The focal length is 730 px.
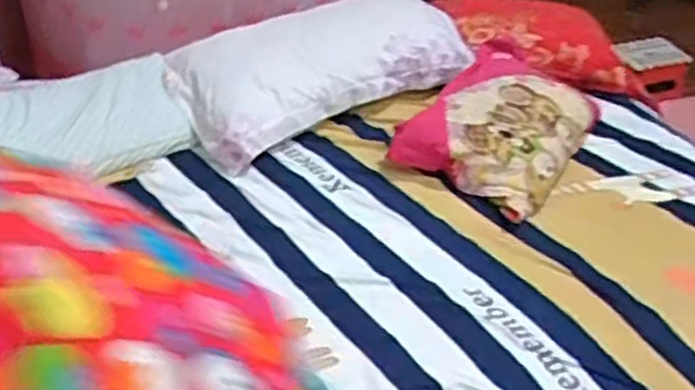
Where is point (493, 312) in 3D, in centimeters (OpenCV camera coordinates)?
(23.8, 19.4, 123.9)

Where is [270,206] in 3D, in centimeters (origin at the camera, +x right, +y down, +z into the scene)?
(-15.2, 2.2, 141.0)

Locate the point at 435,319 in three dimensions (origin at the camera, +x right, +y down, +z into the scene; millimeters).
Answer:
(144, 206, 1242)

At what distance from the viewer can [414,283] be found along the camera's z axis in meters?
1.310

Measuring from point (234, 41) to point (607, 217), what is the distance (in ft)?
2.681

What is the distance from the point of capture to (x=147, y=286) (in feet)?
1.725

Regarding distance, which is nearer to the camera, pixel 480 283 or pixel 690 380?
pixel 690 380

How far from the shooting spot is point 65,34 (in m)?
1.841

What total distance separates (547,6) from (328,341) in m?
1.001

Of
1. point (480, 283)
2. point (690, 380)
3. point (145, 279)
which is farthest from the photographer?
point (480, 283)

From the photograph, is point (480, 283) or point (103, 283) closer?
point (103, 283)

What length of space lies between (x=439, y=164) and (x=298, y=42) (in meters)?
0.400

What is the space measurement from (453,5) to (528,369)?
975 millimetres

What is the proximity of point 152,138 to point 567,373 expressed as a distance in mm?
912

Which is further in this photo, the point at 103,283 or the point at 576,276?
the point at 576,276

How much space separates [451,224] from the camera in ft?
4.588

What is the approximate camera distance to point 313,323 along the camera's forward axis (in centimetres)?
121.0

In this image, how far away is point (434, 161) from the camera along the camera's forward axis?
1452 millimetres

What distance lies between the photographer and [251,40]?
1.518 m

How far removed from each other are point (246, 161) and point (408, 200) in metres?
0.335

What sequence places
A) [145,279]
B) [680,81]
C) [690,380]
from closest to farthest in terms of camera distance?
[145,279] < [690,380] < [680,81]

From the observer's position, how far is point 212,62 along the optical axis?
1.485 meters

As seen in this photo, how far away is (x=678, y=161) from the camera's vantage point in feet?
5.011
